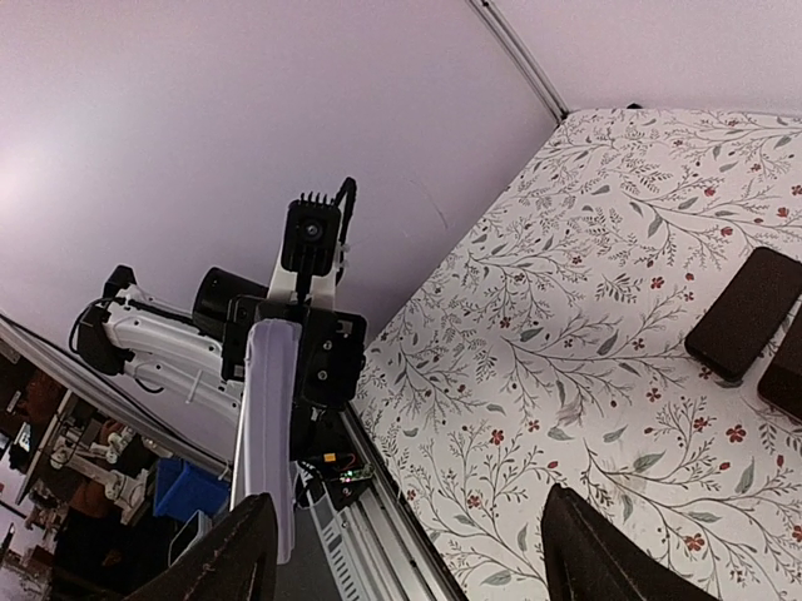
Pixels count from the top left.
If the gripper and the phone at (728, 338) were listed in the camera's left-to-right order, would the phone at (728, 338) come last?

yes

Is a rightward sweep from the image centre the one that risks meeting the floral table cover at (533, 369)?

yes

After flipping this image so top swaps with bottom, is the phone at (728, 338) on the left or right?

right

